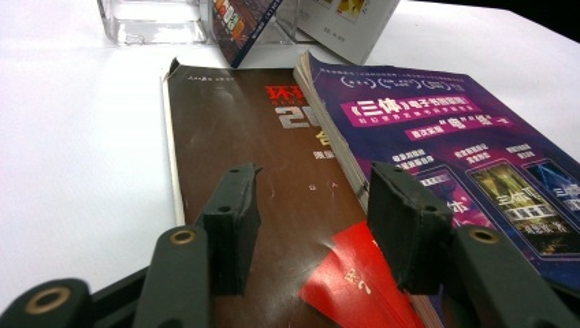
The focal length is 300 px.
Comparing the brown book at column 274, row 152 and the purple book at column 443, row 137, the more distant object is the purple book.
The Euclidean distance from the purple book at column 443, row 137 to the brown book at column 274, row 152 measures 11.7 centimetres.
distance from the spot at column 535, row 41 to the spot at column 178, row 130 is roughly 54.8 centimetres
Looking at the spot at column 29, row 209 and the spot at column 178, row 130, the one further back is the spot at column 178, row 130.
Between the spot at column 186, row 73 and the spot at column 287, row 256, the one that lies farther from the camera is the spot at column 186, row 73.
